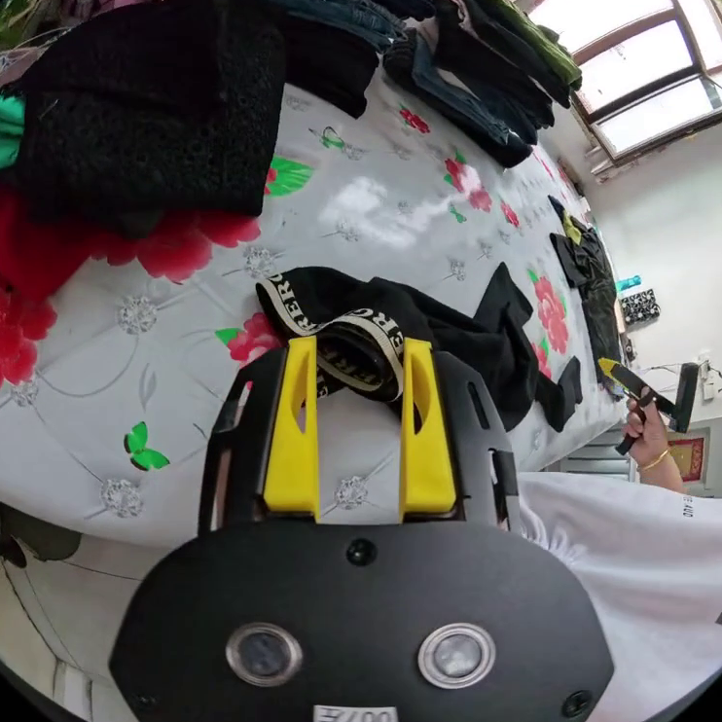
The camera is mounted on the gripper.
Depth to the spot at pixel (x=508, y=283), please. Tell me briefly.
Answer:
About 50.4 centimetres.
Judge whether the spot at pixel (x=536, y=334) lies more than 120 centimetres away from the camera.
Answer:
no
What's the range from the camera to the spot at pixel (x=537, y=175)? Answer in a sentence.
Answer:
I'd say 95.3 centimetres.
